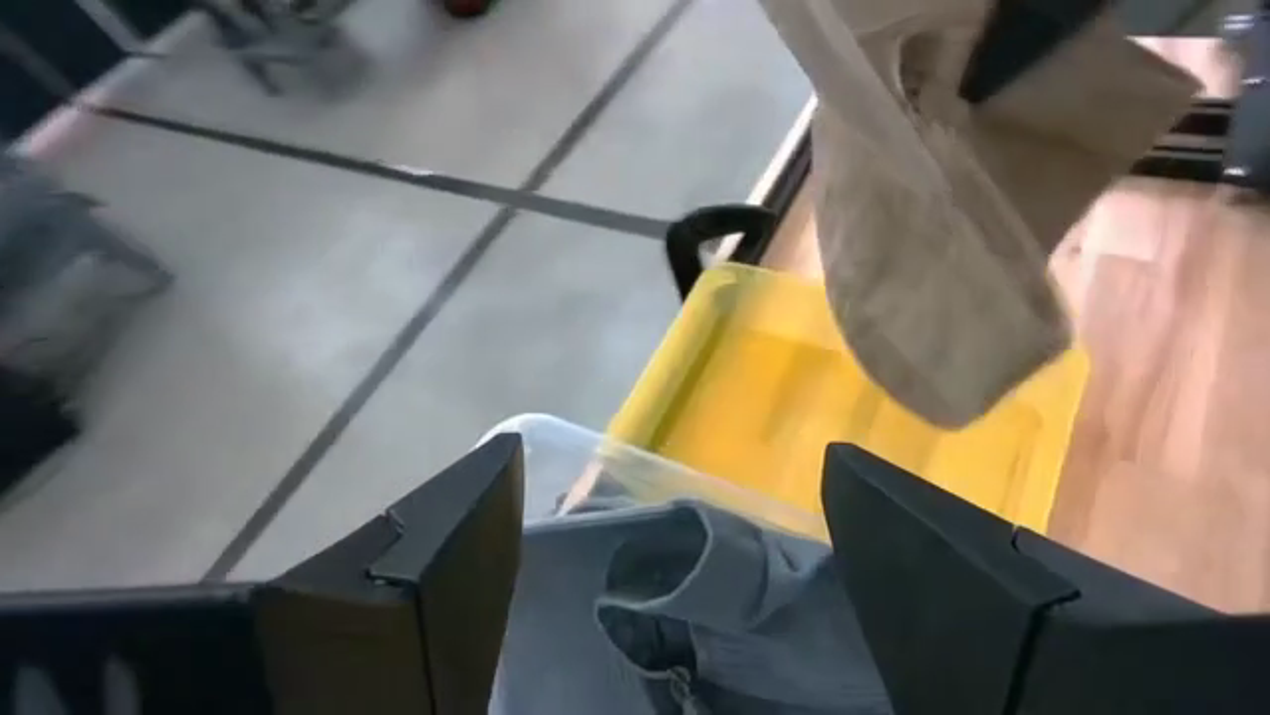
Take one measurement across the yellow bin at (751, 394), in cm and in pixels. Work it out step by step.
Real size ≈ 27.4 cm
Opposite edges: (654, 356), (1062, 459)
Size in pixels = √((1062 - 654)² + (459 - 356)²) = 421 px
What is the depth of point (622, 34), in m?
2.823
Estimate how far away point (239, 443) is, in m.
1.970
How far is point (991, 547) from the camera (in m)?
0.071
